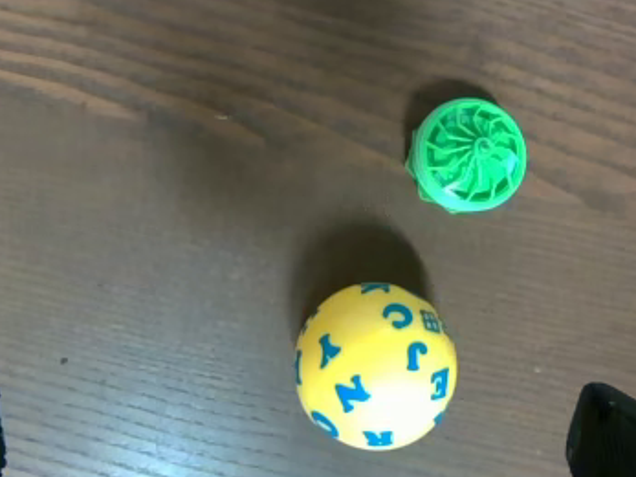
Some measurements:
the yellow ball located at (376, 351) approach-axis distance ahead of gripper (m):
0.102
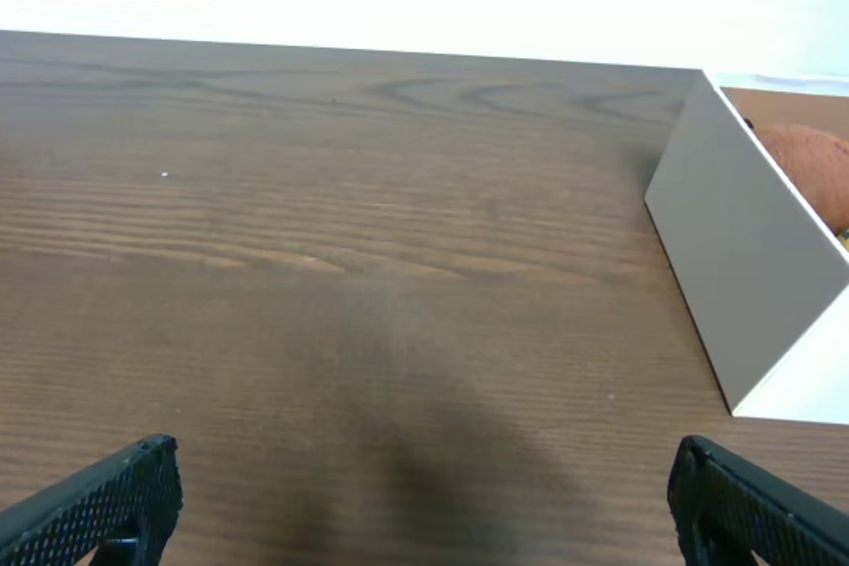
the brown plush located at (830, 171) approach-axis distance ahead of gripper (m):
0.191
